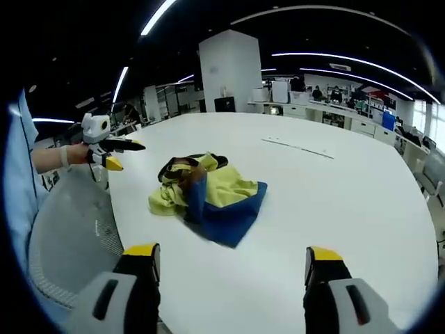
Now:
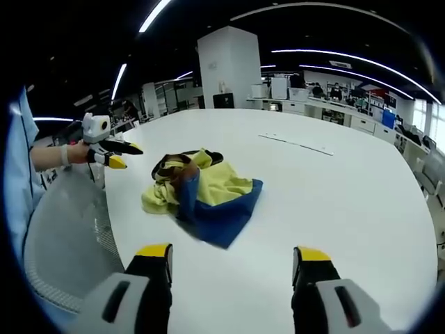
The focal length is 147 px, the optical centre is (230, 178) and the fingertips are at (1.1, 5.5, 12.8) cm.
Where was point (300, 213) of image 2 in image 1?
[303, 214]
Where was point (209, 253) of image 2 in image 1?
[217, 253]
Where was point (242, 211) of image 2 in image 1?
[248, 212]
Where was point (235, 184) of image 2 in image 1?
[241, 187]
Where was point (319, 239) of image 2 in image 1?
[324, 238]
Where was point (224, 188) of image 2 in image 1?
[230, 190]
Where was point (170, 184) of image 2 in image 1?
[178, 186]
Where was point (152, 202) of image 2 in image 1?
[159, 204]
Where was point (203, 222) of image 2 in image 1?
[211, 223]
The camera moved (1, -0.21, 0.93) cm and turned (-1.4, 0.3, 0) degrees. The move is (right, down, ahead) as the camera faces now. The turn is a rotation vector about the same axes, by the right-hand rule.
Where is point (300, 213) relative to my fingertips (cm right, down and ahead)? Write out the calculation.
In image 1: (303, 214)
Lens distortion: too large to triangulate
Depth by eye ≈ 22.2 cm
Right of the camera ≈ 11.7 cm
Down from the camera ≈ 6.0 cm
From the fingertips = (right, down, depth) - fingertips = (11.7, 6.0, 22.2) - (1.1, 5.5, 12.8) = (10.6, 0.5, 9.4) cm
Between the fingers? no
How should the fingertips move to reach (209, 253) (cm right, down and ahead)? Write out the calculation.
In image 1: (217, 253)
Lens distortion: small
Corrected for the turn = (217, 253) rotated by (1.4, -0.3, 0) degrees = (216, 249)
Parallax in x = 216 - 209 = 7 px, too small to triangulate
Depth by eye ≈ 18.1 cm
Right of the camera ≈ -2.8 cm
Down from the camera ≈ 10.3 cm
From the fingertips = (right, down, depth) - fingertips = (-2.8, 10.3, 18.1) - (1.1, 5.5, 12.8) = (-3.9, 4.8, 5.3) cm
Between the fingers? no
